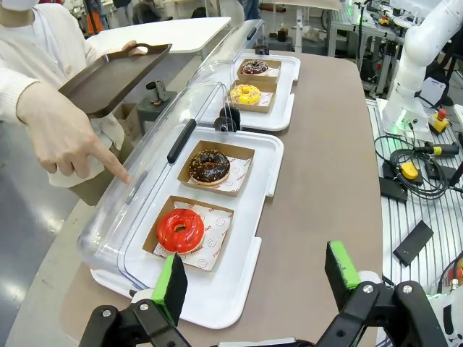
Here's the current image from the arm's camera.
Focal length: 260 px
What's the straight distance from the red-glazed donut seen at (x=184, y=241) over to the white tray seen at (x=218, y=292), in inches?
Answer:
4 in
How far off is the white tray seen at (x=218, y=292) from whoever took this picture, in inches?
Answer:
17 in
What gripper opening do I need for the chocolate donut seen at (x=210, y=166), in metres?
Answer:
0.09 m
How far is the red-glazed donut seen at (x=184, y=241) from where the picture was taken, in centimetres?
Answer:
46 cm
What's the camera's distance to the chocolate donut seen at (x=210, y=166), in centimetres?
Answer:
58 cm
